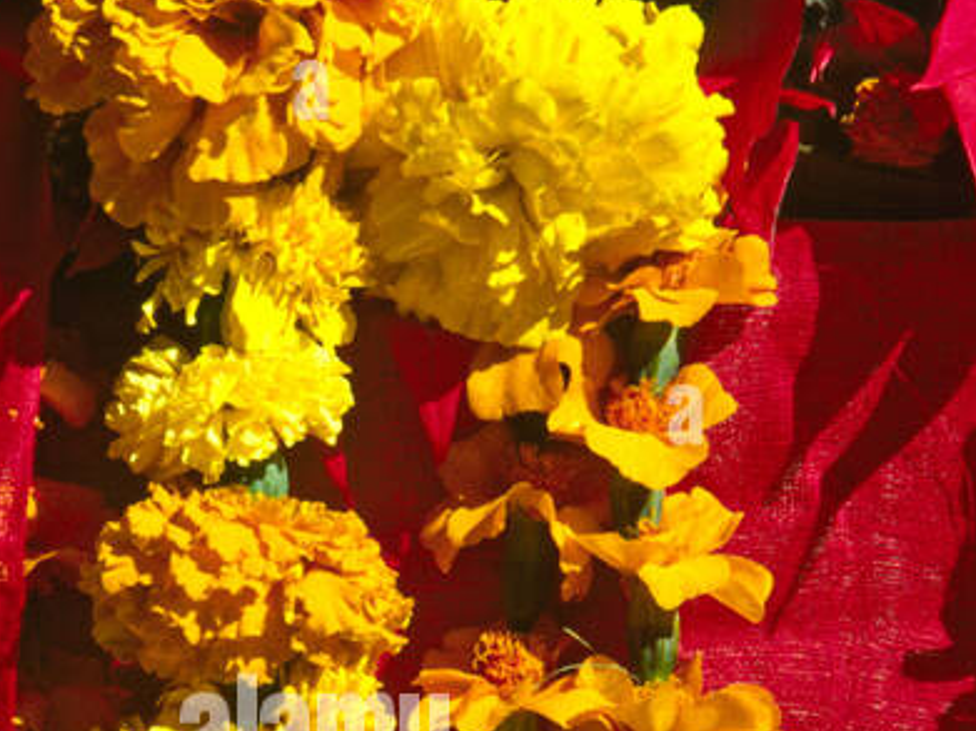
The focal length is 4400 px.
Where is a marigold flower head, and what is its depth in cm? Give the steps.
Position in the image: (535, 153)
Edge pixels: (378, 288), (690, 13)
Size in pixels = √((690 − 378)² + (288 − 13)²) = 416 px
True size ≈ 8.0 cm
Distance from the camera = focal length × true size ÷ size in pixels = 4400 × 8.0 ÷ 416 = 84.6 cm
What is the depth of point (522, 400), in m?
0.860
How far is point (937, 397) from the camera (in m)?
0.898
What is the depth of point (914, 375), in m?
0.898
